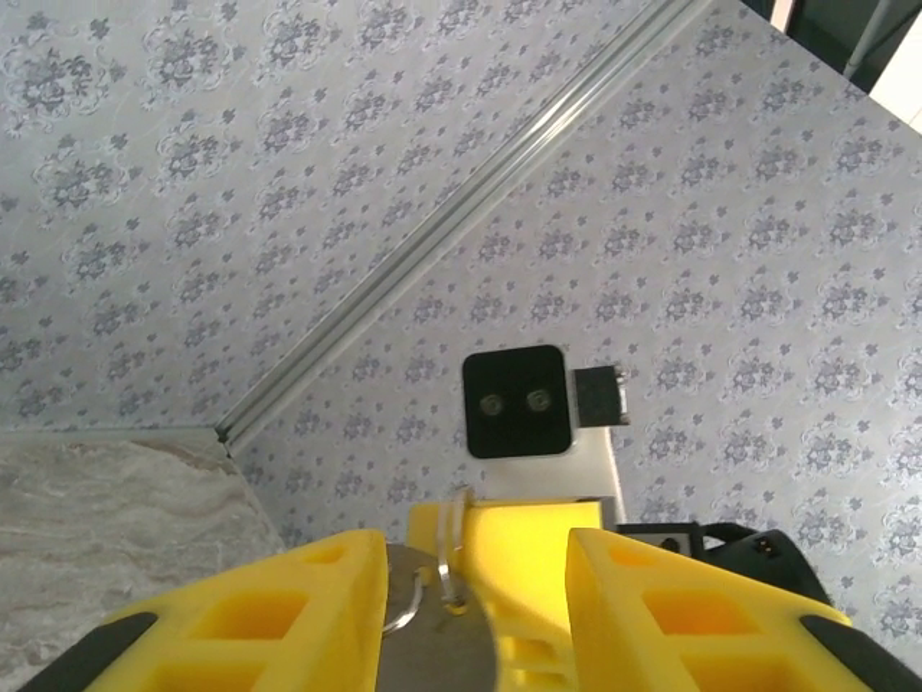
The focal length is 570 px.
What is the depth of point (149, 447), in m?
0.712
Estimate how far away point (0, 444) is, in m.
0.564
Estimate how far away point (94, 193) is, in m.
0.452
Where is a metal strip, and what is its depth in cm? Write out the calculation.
Position in the image: (660, 20)
Endpoints: (447, 200), (471, 225)
Size in the image = √((471 − 447)² + (225 − 200)²) = 35 px
Actual size ≈ 4.8 cm
Distance = focal length × actual size ÷ size in the image = 570 × 4.8 ÷ 35 = 78.2 cm
